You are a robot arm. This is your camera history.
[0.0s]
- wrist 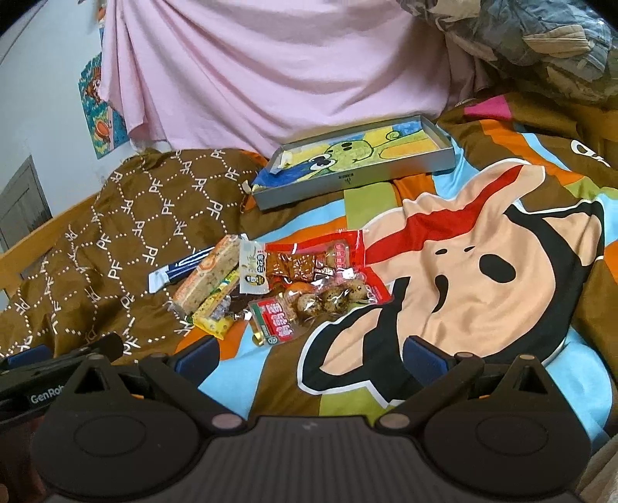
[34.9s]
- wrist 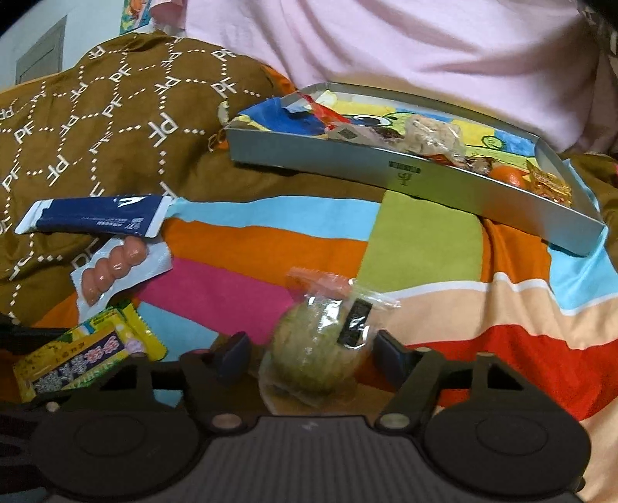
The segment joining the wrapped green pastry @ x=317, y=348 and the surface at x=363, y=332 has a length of 2.4 cm.
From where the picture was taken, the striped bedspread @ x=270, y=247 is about 18.6 cm away.
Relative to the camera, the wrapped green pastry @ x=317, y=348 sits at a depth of 13.3 cm.
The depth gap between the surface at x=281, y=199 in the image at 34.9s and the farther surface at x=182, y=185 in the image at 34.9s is 4.2 cm.
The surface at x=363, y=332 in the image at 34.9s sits 13.4 cm from the camera.
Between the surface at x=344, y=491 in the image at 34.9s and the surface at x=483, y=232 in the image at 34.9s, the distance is 20.0 cm.
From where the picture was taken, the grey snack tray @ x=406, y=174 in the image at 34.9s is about 19.7 cm away.
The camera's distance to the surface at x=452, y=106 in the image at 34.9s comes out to 33.2 cm.
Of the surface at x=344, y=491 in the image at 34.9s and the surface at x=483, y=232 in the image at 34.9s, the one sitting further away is the surface at x=483, y=232 in the image at 34.9s.
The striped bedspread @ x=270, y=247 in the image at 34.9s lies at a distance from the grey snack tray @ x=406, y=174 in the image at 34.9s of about 11.3 cm.
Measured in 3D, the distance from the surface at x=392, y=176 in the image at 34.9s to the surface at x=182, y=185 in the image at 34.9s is 20.4 cm.
